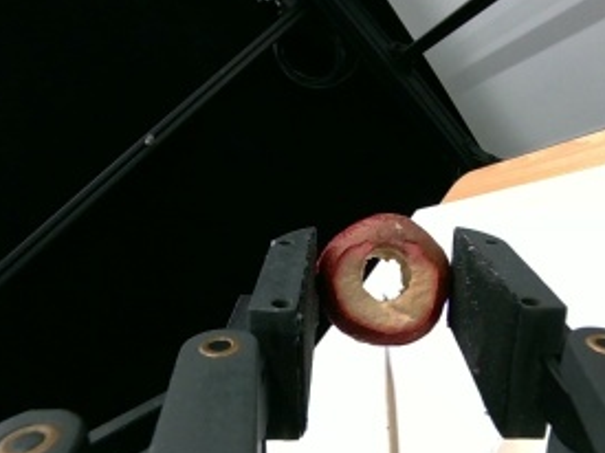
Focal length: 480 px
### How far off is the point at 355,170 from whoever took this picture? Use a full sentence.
The distance from the camera to the point at 355,170 comes out to 1.47 meters.

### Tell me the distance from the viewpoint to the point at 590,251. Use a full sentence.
From the lens, the point at 590,251 is about 0.34 meters away.

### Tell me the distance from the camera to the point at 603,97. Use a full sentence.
The distance from the camera to the point at 603,97 is 1.43 meters.

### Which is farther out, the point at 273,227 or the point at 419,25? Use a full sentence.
Out of the point at 273,227 and the point at 419,25, the one further from the camera is the point at 419,25.

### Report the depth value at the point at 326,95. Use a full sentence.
The distance from the camera to the point at 326,95 is 1.46 meters.

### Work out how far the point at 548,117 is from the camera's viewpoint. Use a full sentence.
Looking through the camera, the point at 548,117 is about 1.59 meters away.

